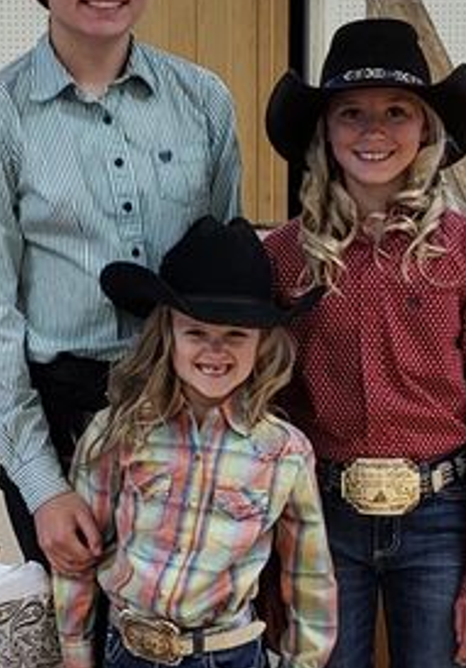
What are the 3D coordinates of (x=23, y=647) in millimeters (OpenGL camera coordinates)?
(-238, -356, -2790)

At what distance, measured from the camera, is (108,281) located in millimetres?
2629

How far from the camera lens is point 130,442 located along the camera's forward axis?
8.63ft

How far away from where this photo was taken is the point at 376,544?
2.73m

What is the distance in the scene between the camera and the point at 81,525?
267cm

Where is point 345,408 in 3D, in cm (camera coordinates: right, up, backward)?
(12, -8, -270)

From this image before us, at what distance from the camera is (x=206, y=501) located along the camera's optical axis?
103 inches

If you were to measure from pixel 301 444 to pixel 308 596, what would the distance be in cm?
17

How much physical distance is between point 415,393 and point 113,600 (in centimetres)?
40

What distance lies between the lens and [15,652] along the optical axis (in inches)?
110

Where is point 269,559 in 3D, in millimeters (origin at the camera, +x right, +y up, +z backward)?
(40, -249, -2717)

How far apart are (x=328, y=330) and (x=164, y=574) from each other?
32 centimetres

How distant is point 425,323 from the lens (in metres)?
2.69

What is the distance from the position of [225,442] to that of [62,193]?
1.07ft

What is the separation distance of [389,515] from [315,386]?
0.16 m

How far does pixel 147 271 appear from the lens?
2.61 metres

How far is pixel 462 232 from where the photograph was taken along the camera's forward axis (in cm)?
272

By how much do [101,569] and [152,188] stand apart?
422mm
